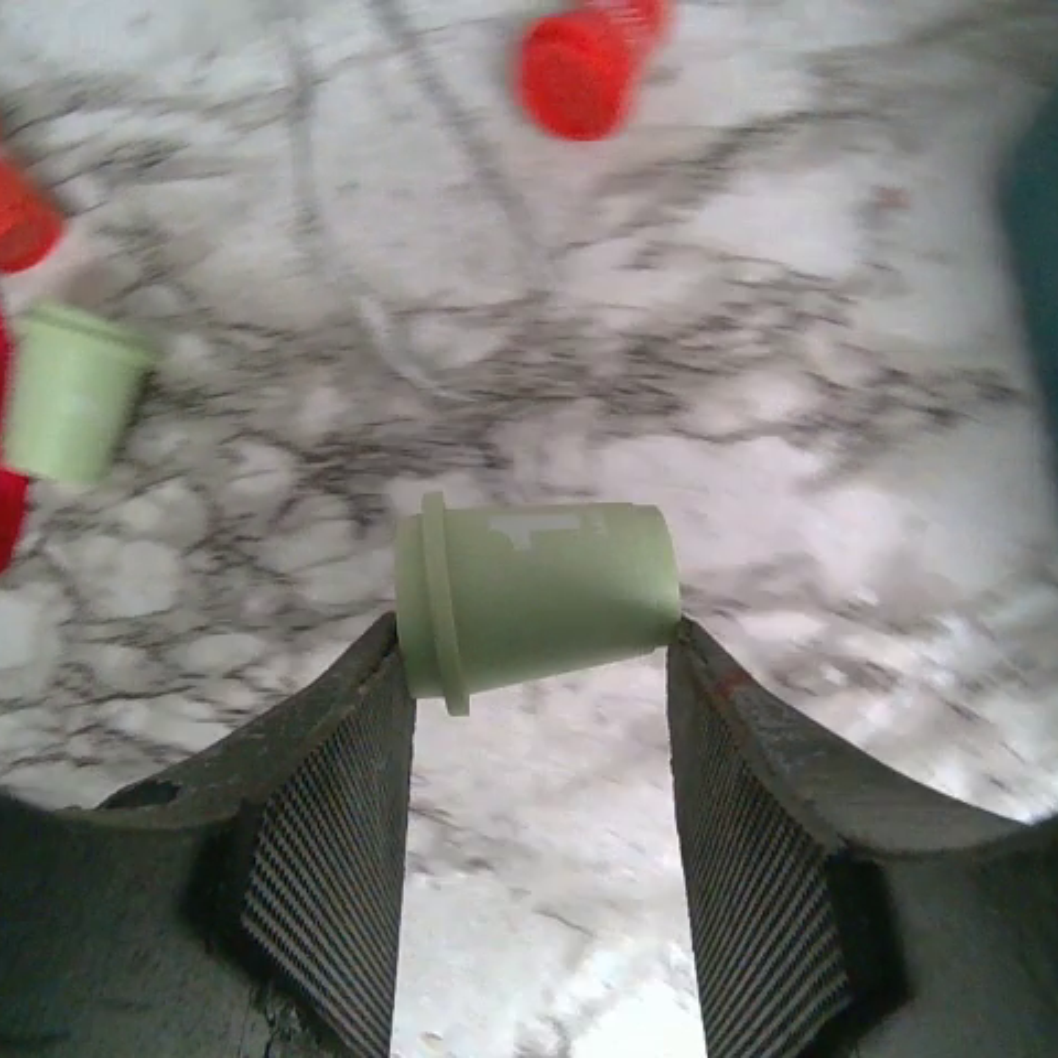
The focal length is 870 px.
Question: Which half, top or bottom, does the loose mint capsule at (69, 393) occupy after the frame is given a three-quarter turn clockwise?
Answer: bottom

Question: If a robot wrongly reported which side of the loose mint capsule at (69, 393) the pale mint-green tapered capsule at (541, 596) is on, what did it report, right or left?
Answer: left

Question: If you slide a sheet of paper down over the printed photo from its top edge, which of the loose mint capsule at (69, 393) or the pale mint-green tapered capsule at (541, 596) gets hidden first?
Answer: the loose mint capsule

